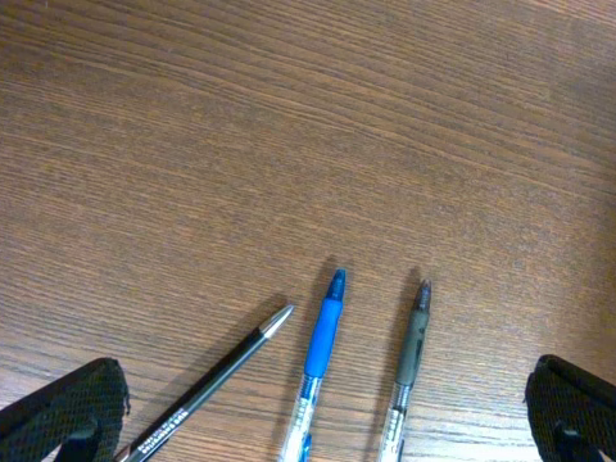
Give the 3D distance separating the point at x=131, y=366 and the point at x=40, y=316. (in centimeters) 5.1
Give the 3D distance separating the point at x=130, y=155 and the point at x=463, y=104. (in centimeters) 18.5
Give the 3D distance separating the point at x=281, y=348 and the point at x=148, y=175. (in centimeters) 11.4
